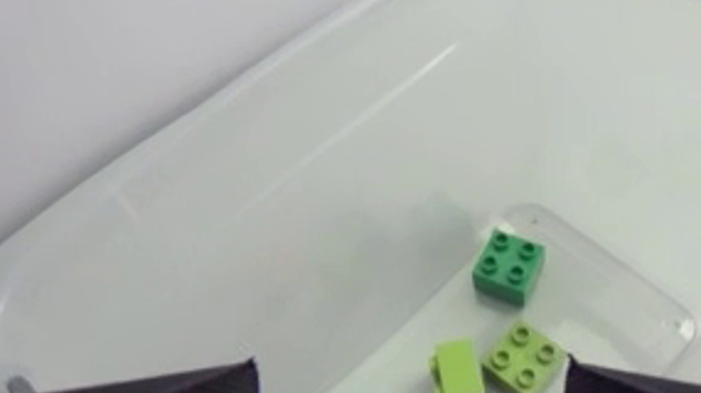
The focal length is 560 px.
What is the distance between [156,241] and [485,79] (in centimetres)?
16.7

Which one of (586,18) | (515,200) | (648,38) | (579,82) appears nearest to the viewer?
(648,38)

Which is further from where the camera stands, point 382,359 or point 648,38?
point 382,359

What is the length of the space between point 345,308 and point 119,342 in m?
0.12

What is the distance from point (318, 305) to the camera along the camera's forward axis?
258mm

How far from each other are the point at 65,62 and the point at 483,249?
13.66 inches

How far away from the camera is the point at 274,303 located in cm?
23.9

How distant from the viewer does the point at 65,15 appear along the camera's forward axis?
0.37 meters

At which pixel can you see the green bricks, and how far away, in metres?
(507,266), 0.294 metres

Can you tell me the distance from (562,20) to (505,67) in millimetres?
37

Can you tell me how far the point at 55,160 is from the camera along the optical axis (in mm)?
445

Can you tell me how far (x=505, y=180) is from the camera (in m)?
0.31

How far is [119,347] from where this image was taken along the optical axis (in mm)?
193

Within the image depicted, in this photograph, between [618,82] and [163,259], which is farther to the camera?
[618,82]

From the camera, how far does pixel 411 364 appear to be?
11.63 inches

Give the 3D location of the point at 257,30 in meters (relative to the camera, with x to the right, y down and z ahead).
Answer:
(-0.084, -0.147, 0.476)

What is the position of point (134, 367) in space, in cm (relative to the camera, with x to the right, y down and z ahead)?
(-8.6, 6.5, 20.0)

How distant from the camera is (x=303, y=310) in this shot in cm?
25.4
